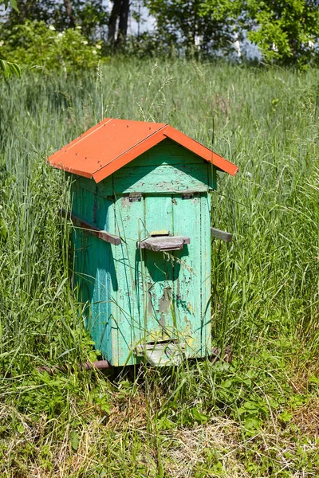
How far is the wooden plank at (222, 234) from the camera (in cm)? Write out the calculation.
Endpoints: (210, 231), (232, 238)
Actual size ~ 12.1 cm
Size in the image = sqrt((232 - 210)**2 + (238 - 231)**2) = 23 px
Focal length ~ 640 px
Depth = focal length * actual size / size in the image = 640 * 12.1 / 23 = 336.7 cm
